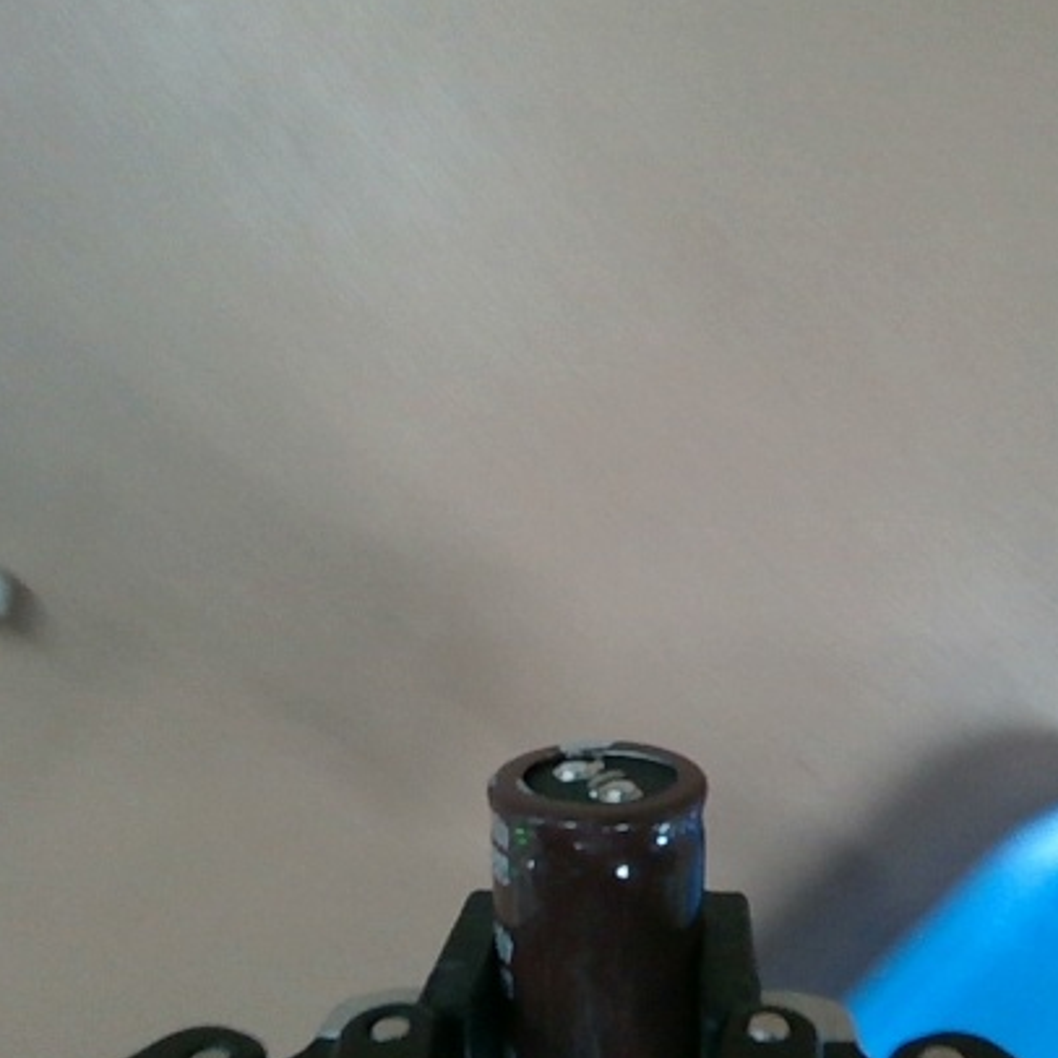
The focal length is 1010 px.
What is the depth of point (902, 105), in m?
0.221
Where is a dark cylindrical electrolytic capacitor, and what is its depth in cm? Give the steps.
Position in the image: (598, 840)
Opposite edges: (504, 981), (697, 981)
Span in pixels = 697 - 504 = 193 px
Physical span ≈ 2.6 cm
Distance = focal length * physical span / span in pixels = 1010 * 2.6 / 193 = 13.6 cm
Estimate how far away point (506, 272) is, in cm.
22.3
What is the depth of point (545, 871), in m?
0.128
